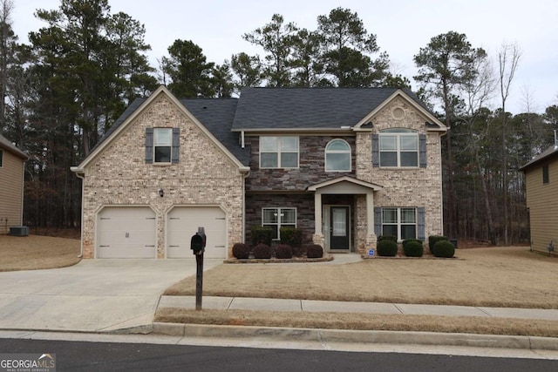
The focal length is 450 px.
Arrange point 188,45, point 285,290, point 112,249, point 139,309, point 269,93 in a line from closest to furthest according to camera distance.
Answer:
1. point 139,309
2. point 285,290
3. point 112,249
4. point 269,93
5. point 188,45

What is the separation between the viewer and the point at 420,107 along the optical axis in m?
19.7

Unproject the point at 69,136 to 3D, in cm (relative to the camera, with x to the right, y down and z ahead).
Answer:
(-1837, -435, 3916)

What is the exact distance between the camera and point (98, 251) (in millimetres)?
17641

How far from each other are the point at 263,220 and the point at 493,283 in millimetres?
10607

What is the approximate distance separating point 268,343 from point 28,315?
4.56m

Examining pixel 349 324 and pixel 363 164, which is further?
pixel 363 164

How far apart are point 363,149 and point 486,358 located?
1425 centimetres

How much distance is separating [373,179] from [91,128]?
25.4 m

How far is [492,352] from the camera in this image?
6.60m

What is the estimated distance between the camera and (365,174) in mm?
19812

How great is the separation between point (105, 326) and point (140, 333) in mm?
742

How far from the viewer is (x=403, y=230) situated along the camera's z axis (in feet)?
64.5

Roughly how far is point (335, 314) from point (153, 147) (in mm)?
12386

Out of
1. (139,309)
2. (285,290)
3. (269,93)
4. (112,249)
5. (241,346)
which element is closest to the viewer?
(241,346)

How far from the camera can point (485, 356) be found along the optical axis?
21.0 ft

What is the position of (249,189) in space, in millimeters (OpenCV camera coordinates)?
(-1282, 153, 19609)

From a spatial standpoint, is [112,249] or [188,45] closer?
[112,249]

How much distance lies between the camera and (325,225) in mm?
20438

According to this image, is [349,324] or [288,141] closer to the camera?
[349,324]

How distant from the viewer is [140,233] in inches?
701

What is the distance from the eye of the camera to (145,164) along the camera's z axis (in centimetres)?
1792

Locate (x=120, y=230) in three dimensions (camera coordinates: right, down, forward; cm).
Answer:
(-630, 177, 1780)
